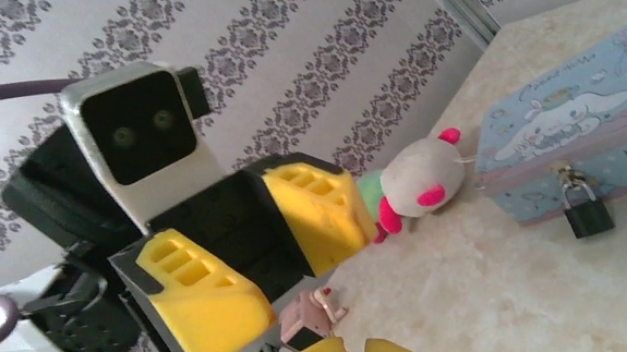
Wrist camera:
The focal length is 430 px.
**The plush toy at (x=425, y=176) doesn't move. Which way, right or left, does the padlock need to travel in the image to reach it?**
left

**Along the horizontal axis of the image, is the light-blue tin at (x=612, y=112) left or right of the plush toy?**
right

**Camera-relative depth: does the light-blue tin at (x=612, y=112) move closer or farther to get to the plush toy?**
farther

